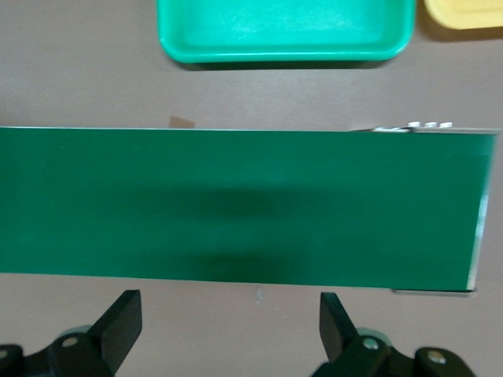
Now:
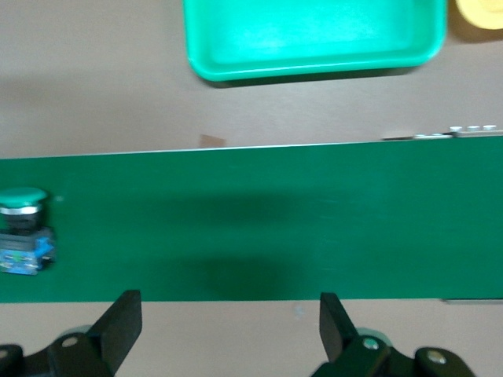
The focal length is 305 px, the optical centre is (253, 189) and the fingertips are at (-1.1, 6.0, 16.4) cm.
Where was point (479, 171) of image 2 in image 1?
[433, 166]
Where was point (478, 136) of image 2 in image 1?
[434, 132]
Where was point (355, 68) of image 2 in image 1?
[327, 58]
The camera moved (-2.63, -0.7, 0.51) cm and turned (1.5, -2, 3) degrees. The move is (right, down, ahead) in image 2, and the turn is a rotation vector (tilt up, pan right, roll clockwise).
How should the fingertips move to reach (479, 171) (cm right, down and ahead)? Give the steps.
Match in image 1: (433, 166)
Lens distortion: small
With the camera's turn undone = (433, 166) rotated by (-1.5, 2, -3) degrees = (446, 164)
Parallax in x = 446 - 479 = -33 px
Pixels from centre = 446 - 253 = 193 px
Depth = (focal length · move right - pixels from centre · move ahead) / parallax = (305 · (-2.63) - 193 · 0.51) / (-33) = (-802.15 - 98.43) / (-33) = -900.58 / (-33) = 27.3 cm
Right of the camera ≈ 20.4 cm
Down from the camera ≈ -1.6 cm
Offset = (right, down, depth) - fingertips = (20.4, -1.6, 27.3) - (-1.1, 6.0, 16.4) = (21.5, -7.6, 10.9) cm
Between the fingers? no
